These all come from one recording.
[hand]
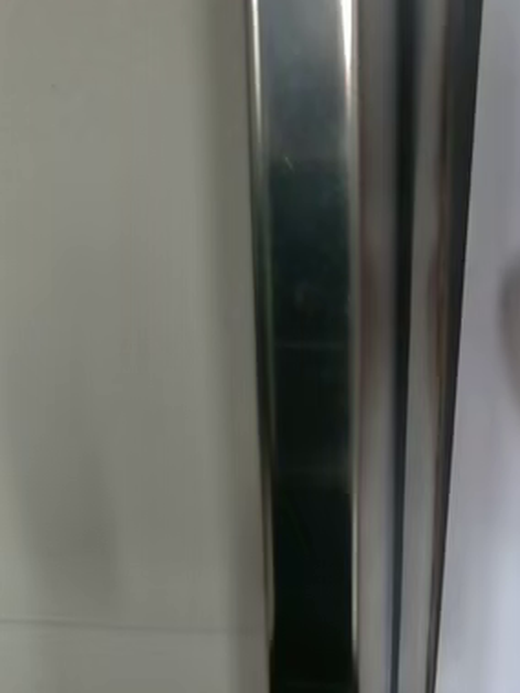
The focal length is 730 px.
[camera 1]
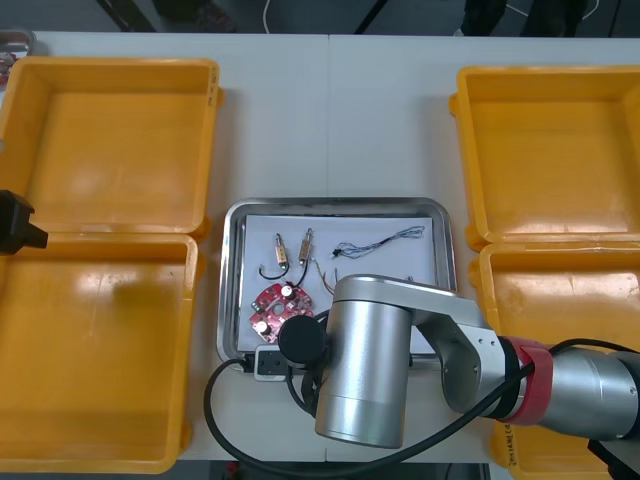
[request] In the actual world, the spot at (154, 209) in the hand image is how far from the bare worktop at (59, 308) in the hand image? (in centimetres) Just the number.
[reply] 2.1
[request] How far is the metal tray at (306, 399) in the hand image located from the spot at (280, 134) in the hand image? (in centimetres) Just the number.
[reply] 2.7
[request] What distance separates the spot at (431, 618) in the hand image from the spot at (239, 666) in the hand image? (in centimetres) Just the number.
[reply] 3.5
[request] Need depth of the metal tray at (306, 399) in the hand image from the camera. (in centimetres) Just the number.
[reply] 7.7
